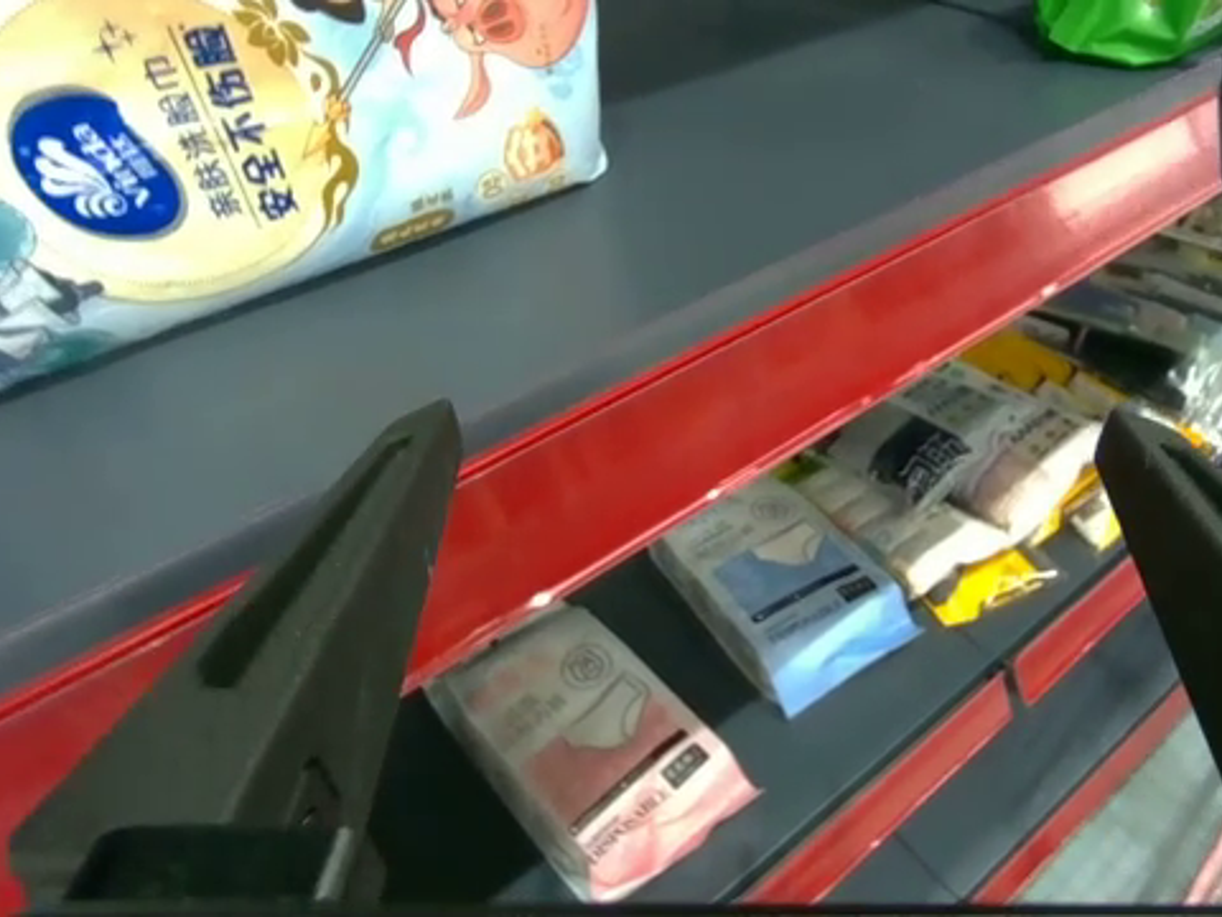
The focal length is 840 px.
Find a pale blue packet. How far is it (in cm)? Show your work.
Position in the image: (800, 602)
Edges: (721, 641), (847, 540)
Span in the image = √((847 − 721)² + (641 − 540)²) = 161 px
Actual span ≈ 12.1 cm
Depth = focal length × actual span ÷ span in the image = 840 × 12.1 ÷ 161 = 63.1 cm
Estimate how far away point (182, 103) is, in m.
0.191
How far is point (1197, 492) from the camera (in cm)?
10.9
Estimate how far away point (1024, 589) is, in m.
0.646
